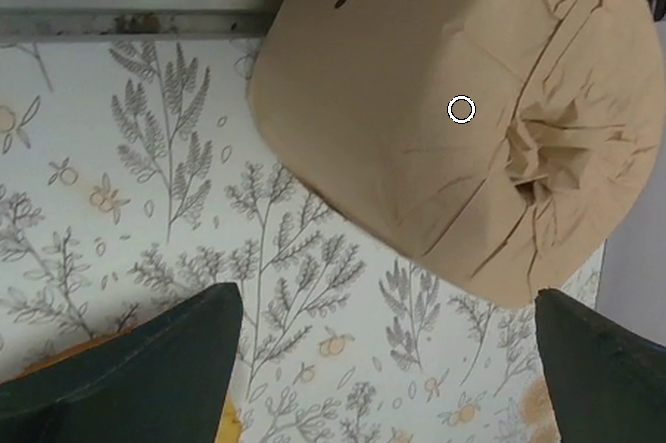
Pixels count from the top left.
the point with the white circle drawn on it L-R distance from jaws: Right by 2.0 cm
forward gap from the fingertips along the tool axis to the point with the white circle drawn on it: 3.9 cm
